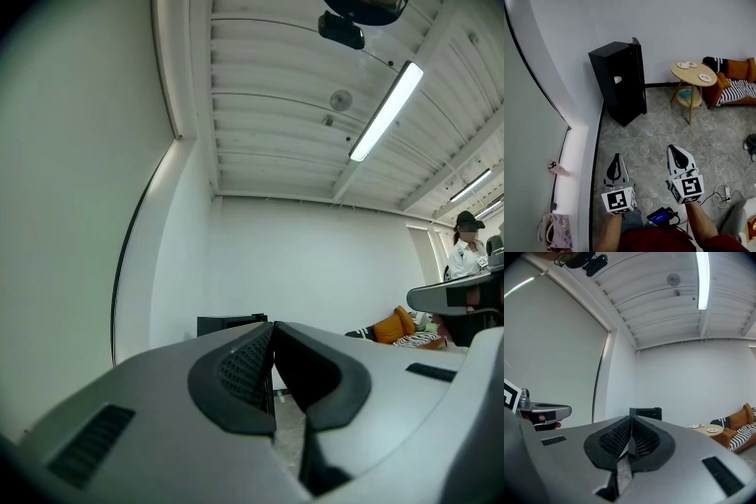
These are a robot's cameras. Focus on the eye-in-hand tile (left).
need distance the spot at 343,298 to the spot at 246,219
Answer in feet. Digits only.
6.2

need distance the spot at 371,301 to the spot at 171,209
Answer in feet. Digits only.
9.2

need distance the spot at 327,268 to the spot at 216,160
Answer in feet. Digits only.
7.3

